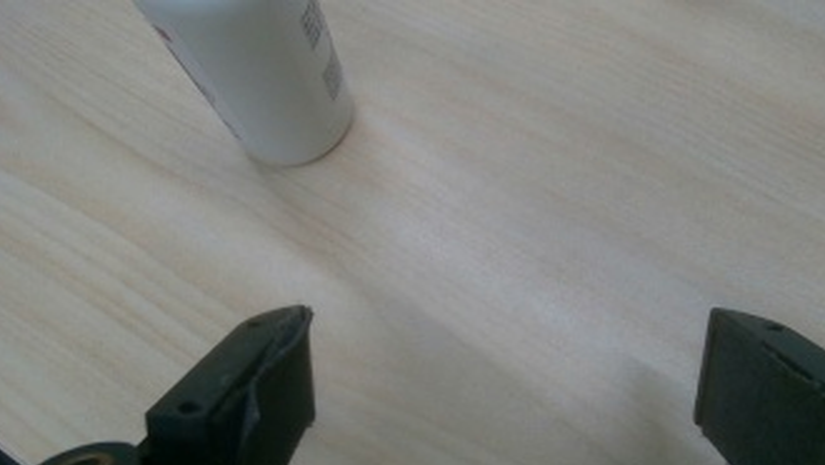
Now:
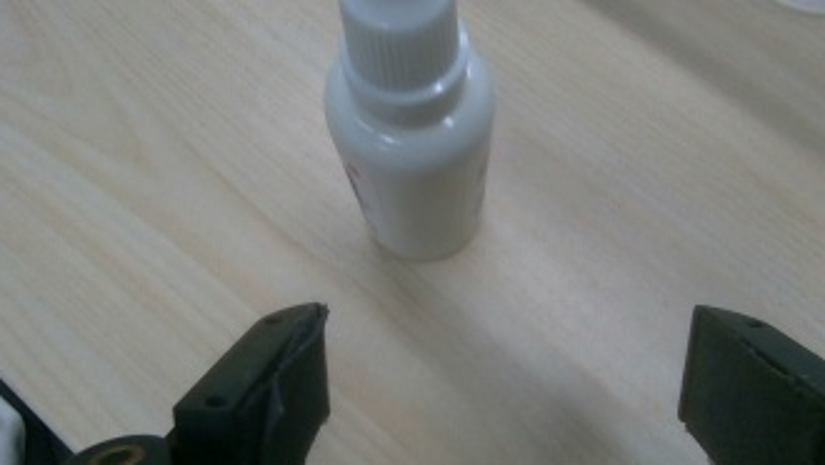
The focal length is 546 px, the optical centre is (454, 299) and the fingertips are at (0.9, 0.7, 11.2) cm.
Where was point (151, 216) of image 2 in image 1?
[19, 171]
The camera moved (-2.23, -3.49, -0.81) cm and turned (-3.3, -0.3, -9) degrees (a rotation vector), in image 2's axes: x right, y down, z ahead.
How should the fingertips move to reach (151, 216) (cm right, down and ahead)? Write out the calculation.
In image 1: (19, 171)
Lens distortion: small
Corrected for the turn = (19, 171) rotated by (3.3, 0.3, 9) degrees = (44, 70)
Parallax in y = 70 - 216 = -146 px
Pixels from centre = 70 - 299 = -229 px
Depth = (focal length * move down - pixels from centre * move ahead) / parallax = (546 * (-3.49) - (-229) * (-0.81)) / (-146) = (-1905.54 - 185.49) / (-146) = -2091.03 / (-146) = 14.3 cm
Right of the camera = (x - centre x) * depth / focal length = (151 - 454) * 14.3 / 546 = -7.9 cm
Down from the camera = (y - centre y) * depth / focal length = (216 - 299) * 14.3 / 546 = -2.2 cm
Offset = (right, down, depth) - fingertips = (-7.9, -2.2, 14.3) - (0.9, 0.7, 11.2) = (-8.8, -2.9, 3.1) cm
Would closing now pinch that exact spot? no
